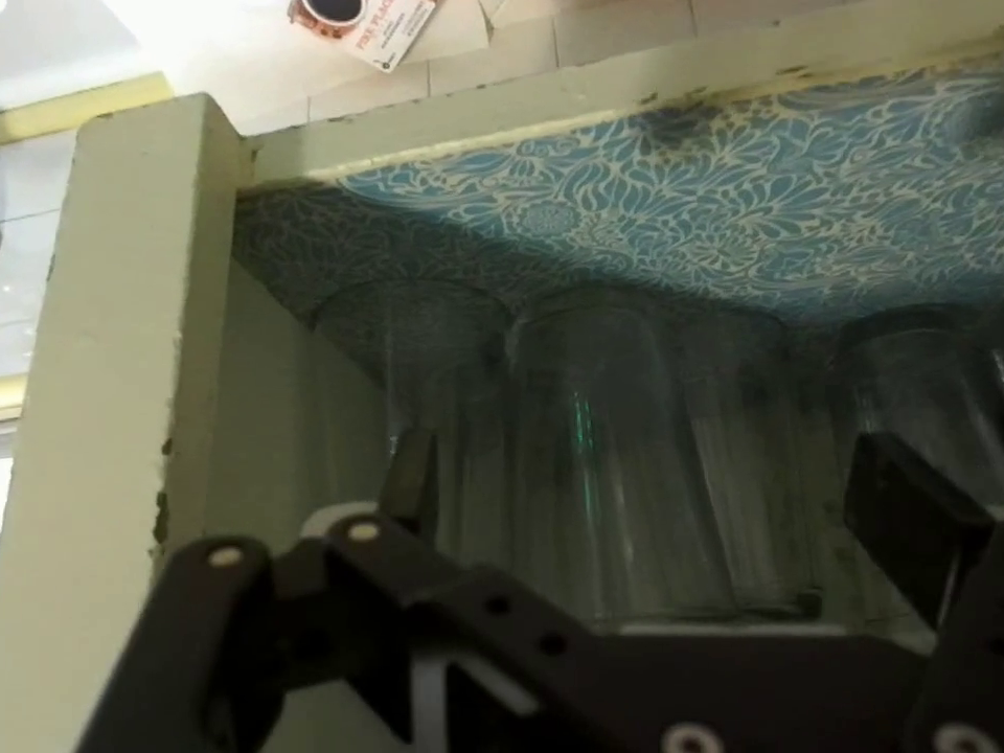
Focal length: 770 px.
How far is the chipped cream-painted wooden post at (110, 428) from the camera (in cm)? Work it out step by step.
Physical size ≈ 4.9 cm
Edges: (24, 413), (210, 447)
Size in the image = √((210 − 24)² + (447 − 413)²) = 189 px
Distance from the camera = focal length × physical size ÷ size in the image = 770 × 4.9 ÷ 189 = 20.0 cm
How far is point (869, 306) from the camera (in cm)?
34.8
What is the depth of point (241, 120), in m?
0.700
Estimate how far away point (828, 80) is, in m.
0.217
